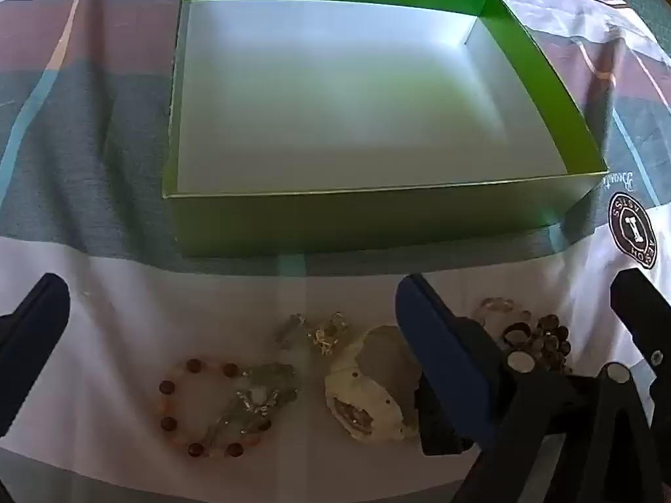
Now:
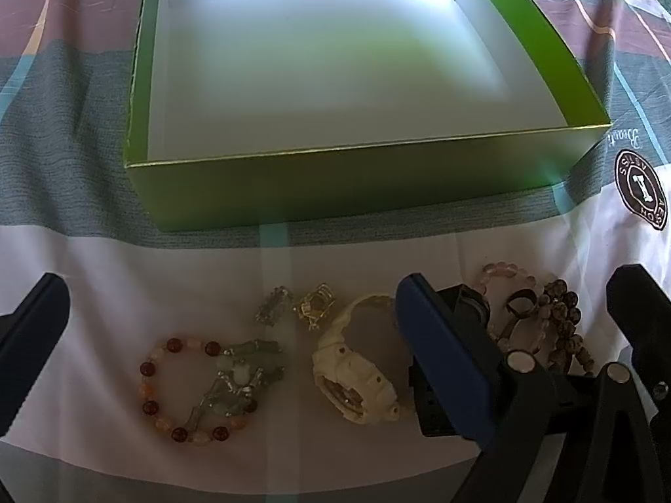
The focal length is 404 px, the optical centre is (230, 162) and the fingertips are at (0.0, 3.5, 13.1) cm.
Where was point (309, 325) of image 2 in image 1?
[323, 351]
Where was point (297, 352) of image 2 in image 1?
[309, 375]
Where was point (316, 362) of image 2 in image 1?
[328, 385]
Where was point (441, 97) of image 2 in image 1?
[449, 139]
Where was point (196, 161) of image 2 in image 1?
[228, 195]
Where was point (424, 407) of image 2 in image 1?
[427, 428]
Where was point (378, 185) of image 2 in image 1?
[393, 224]
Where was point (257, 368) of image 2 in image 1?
[274, 389]
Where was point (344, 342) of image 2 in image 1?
[357, 367]
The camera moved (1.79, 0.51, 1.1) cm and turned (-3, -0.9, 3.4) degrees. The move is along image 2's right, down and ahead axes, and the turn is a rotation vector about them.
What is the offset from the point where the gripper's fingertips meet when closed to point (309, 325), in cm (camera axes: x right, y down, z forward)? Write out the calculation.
Match in image 1: (323, 351)
Lens distortion: too large to triangulate
Depth by eye: about 19.0 cm
Right of the camera: about 4.0 cm
Down from the camera: about 8.2 cm
Offset = (right, down, depth) - fingertips = (4.0, 8.2, 19.0) - (0.0, 3.5, 13.1) = (4.0, 4.7, 5.9) cm
Between the fingers? no
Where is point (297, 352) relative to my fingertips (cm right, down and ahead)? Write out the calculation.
Match in image 1: (309, 375)
Lens distortion: too large to triangulate
Depth by eye: about 18.3 cm
Right of the camera: about 3.3 cm
Down from the camera: about 9.4 cm
Offset = (right, down, depth) - fingertips = (3.3, 9.4, 18.3) - (0.0, 3.5, 13.1) = (3.3, 5.9, 5.2) cm
Between the fingers? no
